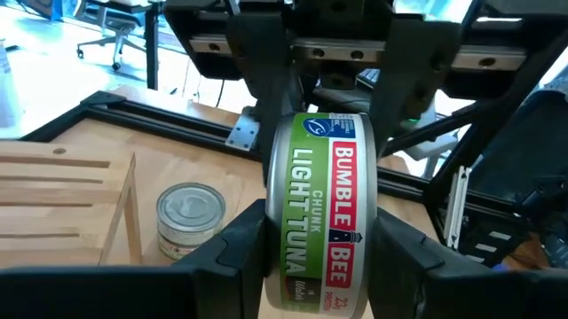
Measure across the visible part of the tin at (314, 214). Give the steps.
True span ≈ 3.3 cm
Endpoints: (266, 213), (376, 216)
Span in pixels = √((376 − 266)² + (216 − 213)²) = 110 px
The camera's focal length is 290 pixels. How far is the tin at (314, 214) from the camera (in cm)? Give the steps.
Distance = focal length × true span ÷ span in pixels = 290 × 3.3 ÷ 110 = 8.7 cm
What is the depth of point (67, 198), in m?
0.206
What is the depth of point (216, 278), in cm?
4.4
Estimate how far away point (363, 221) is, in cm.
8.6
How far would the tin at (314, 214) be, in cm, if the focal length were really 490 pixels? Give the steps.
Distance = focal length × true span ÷ span in pixels = 490 × 3.3 ÷ 110 = 14.7 cm
